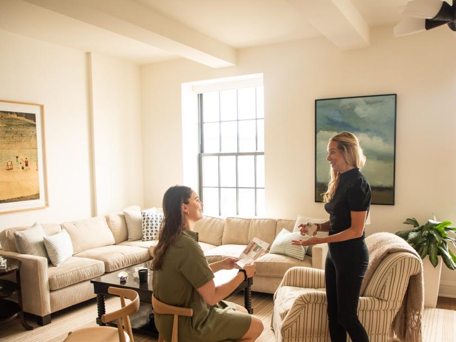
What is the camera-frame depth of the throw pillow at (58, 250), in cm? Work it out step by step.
Opposite edges: (46, 236), (57, 266)
Physical size across the line of sight ≈ 32.8 cm
Size in pixels = √((57 - 46)² + (266 - 236)²) = 32 px
Focal length ≈ 440 px
Distance = focal length × physical size / size in pixels = 440 × 32.8 / 32 = 451.0 cm
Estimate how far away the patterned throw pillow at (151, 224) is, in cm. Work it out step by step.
Opposite edges: (152, 208), (152, 240)
Physical size across the line of sight ≈ 41.7 cm
Size in pixels = 240 - 208 = 32 px
Distance = focal length × physical size / size in pixels = 440 × 41.7 / 32 = 573.4 cm
